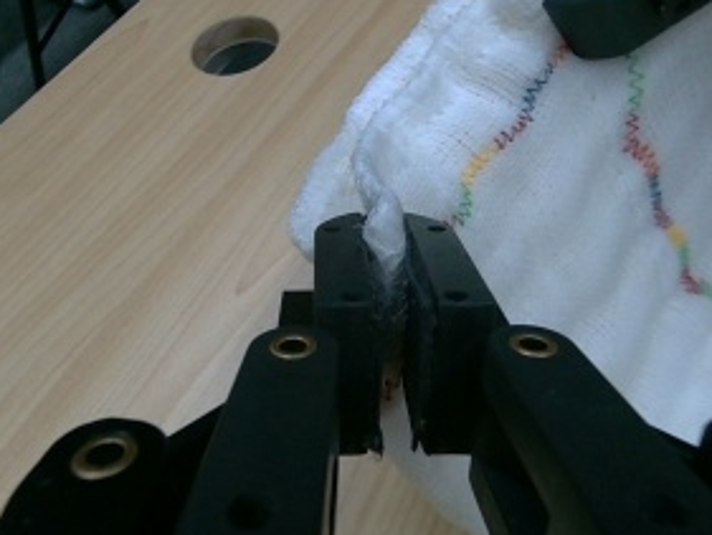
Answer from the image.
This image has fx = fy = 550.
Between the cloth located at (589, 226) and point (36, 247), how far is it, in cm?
22.9 cm

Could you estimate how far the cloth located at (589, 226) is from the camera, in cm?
15.0 cm

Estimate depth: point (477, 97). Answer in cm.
11.9 cm

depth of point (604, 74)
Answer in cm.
13.7 cm

